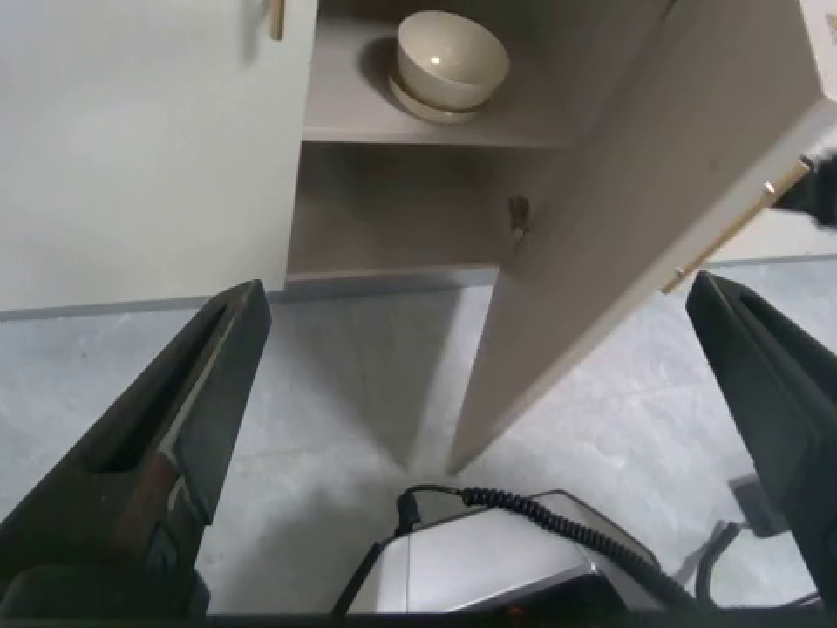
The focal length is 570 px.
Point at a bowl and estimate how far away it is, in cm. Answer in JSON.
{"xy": [454, 61], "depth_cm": 75.2}
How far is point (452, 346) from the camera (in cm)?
104.3
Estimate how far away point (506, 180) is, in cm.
101.5
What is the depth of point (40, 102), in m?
0.51
